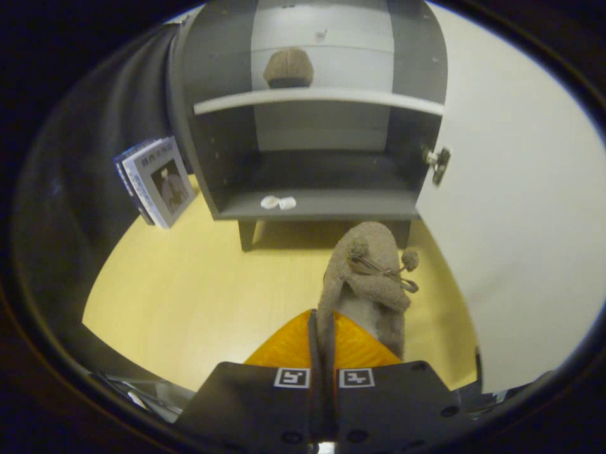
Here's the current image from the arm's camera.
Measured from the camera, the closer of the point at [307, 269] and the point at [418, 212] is the point at [418, 212].
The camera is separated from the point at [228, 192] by 36.4 cm.
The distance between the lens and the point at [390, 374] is 5.6 cm.
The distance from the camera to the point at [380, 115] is 45.7 cm.
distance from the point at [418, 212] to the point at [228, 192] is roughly 33.8 cm
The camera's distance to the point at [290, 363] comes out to 7.7 cm.
